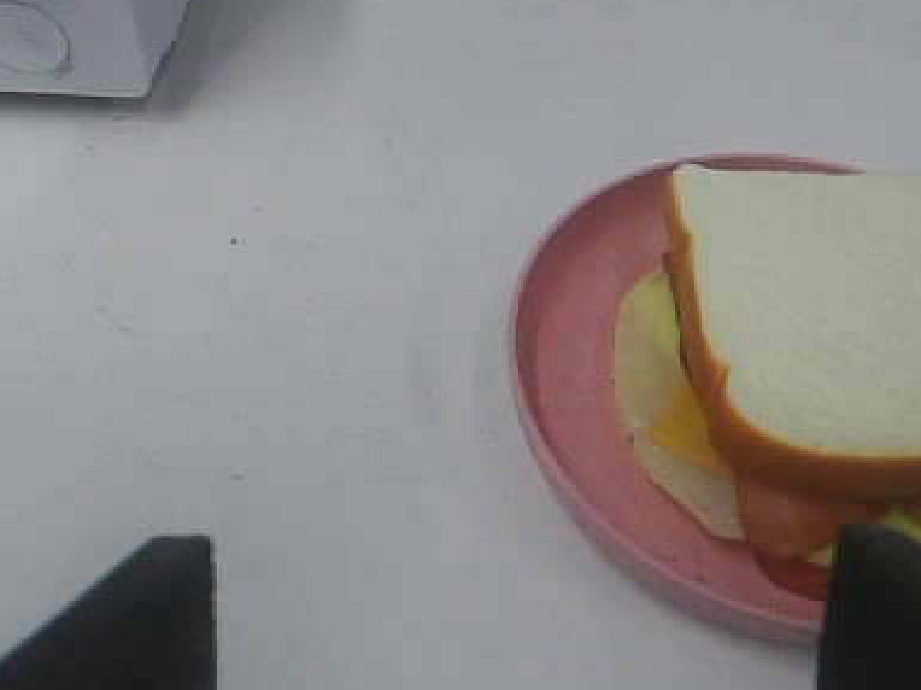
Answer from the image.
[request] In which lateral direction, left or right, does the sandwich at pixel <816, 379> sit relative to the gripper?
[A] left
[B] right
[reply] B
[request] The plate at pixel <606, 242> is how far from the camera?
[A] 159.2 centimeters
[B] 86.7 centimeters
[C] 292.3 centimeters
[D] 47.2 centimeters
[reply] D
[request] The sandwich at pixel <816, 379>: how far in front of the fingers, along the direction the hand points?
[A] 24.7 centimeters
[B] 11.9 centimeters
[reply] A
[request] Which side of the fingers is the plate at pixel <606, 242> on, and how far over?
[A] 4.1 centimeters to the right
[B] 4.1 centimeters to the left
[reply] A
